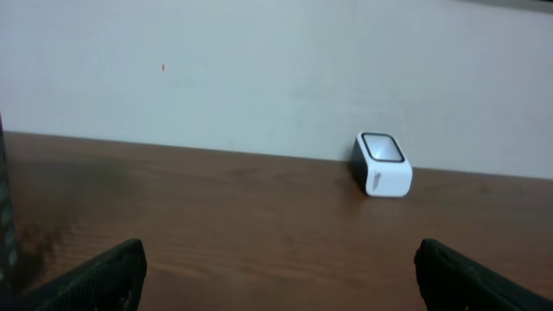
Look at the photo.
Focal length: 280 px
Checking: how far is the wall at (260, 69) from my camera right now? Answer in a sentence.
The distance from the camera to the wall at (260, 69) is 0.554 m.

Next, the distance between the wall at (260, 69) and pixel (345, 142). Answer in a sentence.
The 3D distance between the wall at (260, 69) and pixel (345, 142) comes to 0.241 m.

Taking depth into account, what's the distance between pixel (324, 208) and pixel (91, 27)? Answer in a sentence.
The vector from pixel (324, 208) to pixel (91, 27) has a length of 0.538 m.

